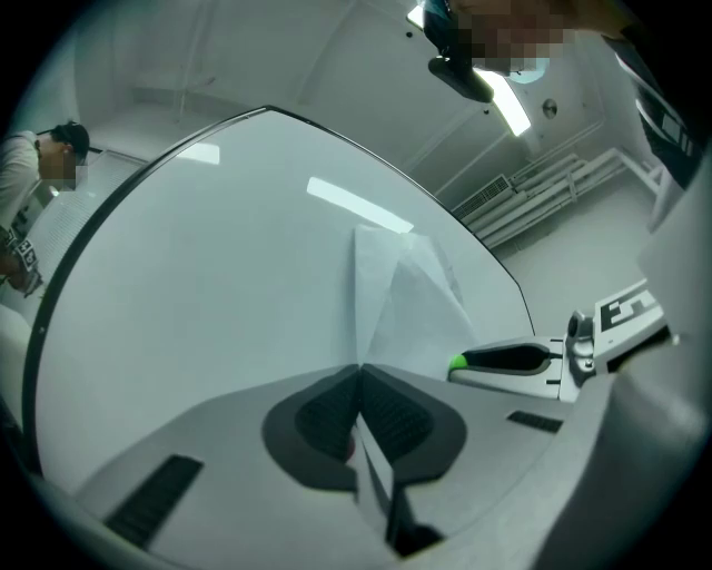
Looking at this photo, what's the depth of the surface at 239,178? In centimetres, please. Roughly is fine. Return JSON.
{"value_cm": 12}

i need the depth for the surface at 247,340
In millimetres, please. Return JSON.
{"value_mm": 83}

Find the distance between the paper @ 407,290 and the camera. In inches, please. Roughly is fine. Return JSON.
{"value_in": 7}

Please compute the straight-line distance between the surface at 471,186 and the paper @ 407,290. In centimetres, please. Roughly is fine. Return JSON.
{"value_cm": 209}

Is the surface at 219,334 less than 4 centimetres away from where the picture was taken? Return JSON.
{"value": false}

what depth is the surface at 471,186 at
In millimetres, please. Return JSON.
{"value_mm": 1504}

